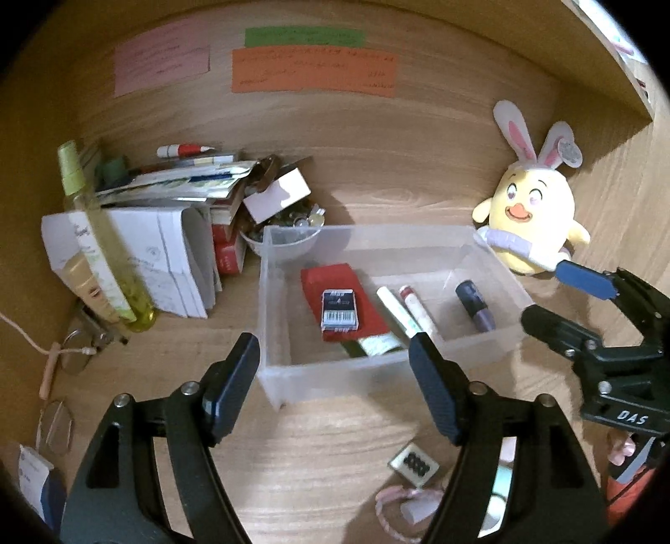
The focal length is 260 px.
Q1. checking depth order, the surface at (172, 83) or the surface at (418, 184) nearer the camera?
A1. surface at (172, 83)

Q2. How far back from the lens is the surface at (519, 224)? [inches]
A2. 11.7

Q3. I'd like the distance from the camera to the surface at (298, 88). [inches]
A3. 10.1

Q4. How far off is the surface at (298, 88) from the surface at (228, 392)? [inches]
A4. 12.7

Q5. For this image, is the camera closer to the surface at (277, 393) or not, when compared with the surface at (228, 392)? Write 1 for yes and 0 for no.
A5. 0

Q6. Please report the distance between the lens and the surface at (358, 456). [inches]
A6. 6.5

